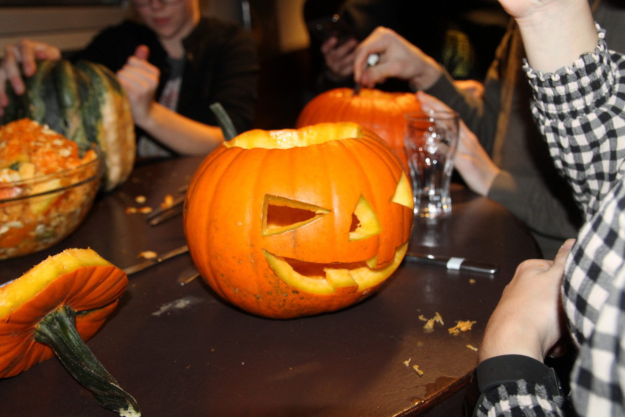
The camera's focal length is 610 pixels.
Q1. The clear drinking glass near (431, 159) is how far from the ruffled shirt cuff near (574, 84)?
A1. 287 mm

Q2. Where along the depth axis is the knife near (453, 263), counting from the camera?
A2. 758 mm

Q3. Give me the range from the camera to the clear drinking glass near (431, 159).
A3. 970 mm

